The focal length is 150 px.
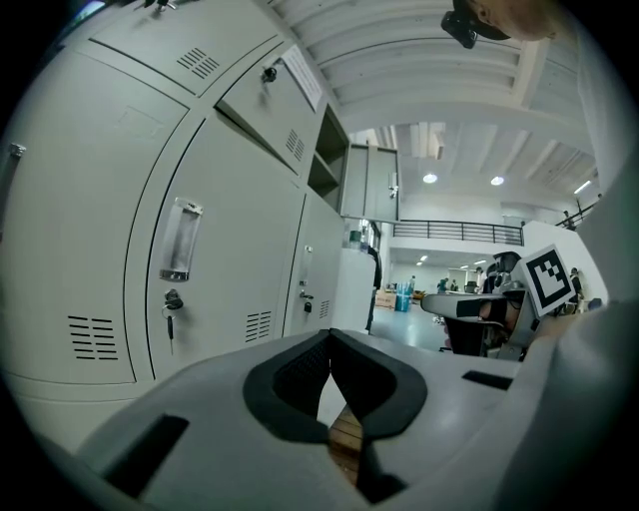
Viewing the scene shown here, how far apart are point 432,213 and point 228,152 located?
7070 millimetres

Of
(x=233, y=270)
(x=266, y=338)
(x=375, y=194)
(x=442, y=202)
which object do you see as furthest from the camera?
(x=442, y=202)

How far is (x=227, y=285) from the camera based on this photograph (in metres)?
0.231

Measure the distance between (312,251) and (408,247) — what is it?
613.0 cm

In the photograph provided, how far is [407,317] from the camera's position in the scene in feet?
10.299

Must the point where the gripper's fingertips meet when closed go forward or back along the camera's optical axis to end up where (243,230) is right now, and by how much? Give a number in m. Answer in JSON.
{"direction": "forward", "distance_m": 0.143}

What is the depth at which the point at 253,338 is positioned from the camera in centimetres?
28.3

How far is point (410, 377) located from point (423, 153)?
20.404 feet

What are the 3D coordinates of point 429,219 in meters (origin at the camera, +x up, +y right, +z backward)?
(1.499, 4.346, -5.315)

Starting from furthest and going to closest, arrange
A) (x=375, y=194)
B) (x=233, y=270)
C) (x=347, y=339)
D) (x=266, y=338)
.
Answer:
(x=375, y=194)
(x=266, y=338)
(x=233, y=270)
(x=347, y=339)

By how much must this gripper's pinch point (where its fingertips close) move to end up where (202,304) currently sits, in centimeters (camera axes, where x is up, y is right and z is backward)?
(-2.3, -19.5, -8.2)

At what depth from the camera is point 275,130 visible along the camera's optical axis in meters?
0.270

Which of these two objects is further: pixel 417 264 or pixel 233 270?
pixel 417 264

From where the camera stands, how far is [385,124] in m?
1.169

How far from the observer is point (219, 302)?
0.715 ft

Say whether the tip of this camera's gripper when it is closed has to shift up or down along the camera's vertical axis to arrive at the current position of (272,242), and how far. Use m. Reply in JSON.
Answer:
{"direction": "up", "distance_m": 0.083}

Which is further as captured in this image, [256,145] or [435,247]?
[435,247]

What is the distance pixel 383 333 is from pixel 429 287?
15.109 feet

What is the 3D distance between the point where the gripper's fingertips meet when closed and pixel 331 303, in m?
0.519

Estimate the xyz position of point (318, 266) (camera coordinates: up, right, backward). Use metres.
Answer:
(-0.036, -0.016, -0.487)

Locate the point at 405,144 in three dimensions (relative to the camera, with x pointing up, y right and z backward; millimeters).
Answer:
(3601, 2667, -3846)

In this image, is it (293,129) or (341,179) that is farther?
(341,179)

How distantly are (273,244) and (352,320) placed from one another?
627 millimetres

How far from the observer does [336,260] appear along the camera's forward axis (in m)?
0.615

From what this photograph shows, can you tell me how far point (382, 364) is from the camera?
0.060 m

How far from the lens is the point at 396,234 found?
5811 mm

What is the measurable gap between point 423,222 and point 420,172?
1.997 m
